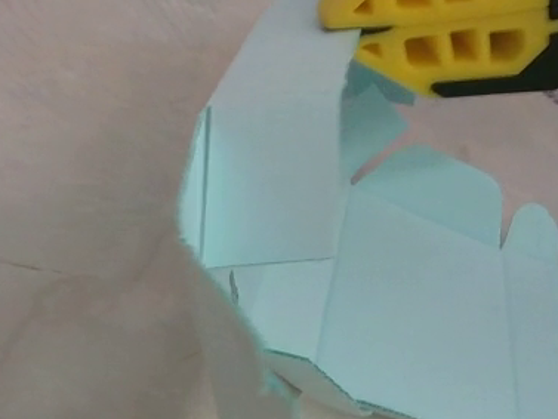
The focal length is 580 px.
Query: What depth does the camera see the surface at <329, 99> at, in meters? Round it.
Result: 0.15
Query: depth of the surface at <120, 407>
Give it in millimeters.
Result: 206
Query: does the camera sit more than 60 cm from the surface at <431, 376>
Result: No.
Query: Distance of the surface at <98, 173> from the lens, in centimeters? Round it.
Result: 30
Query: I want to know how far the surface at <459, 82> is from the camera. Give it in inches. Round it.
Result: 7
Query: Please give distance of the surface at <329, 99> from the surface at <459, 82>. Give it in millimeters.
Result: 49
